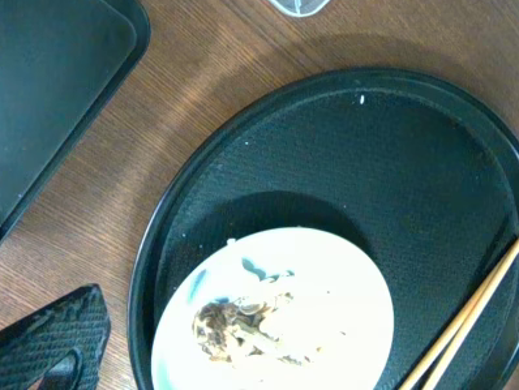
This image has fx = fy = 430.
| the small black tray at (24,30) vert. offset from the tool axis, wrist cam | 1.1 inches up |
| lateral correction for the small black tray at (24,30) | left |
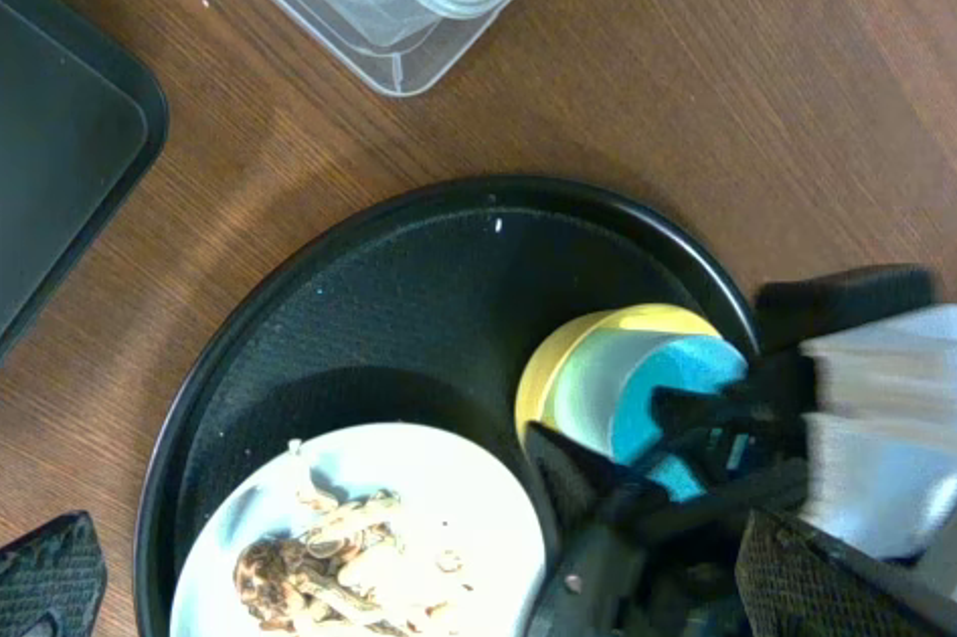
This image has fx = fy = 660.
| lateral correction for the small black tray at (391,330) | left |
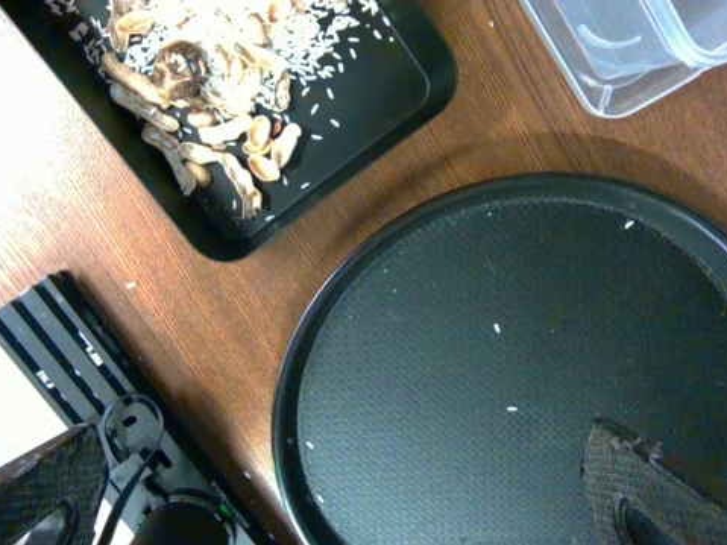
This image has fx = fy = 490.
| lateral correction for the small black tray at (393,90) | right |
